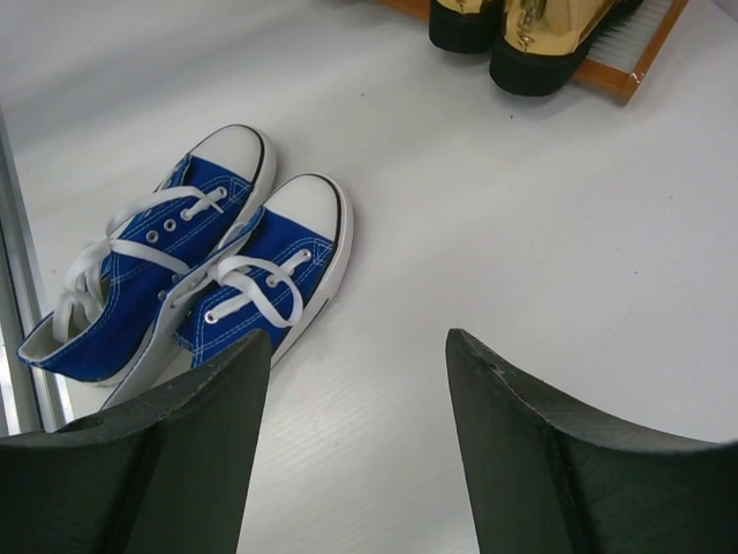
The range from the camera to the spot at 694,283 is 350 mm.
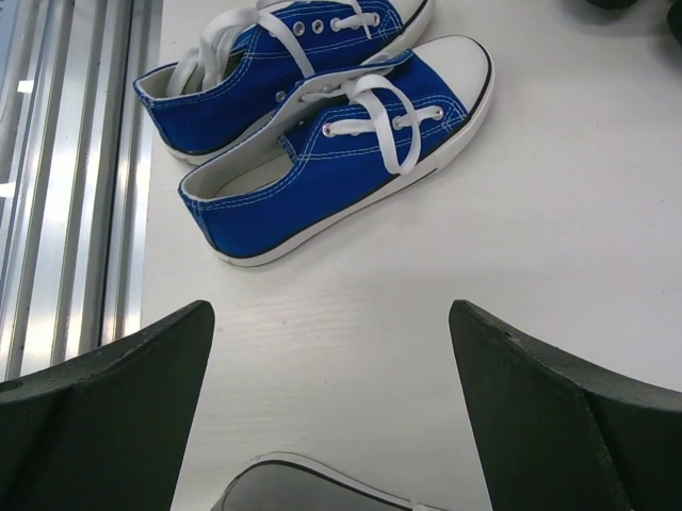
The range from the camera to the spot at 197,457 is 268 mm.
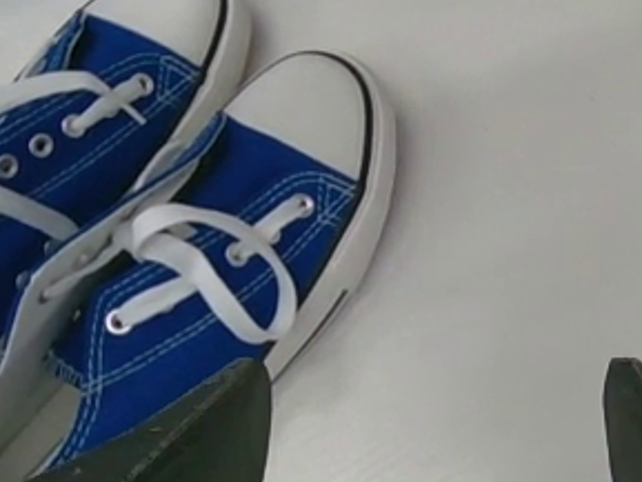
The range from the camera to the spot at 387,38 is 422 mm.
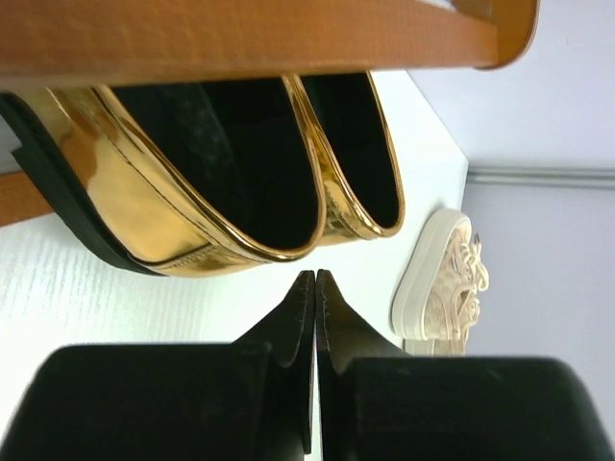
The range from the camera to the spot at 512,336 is 735 mm.
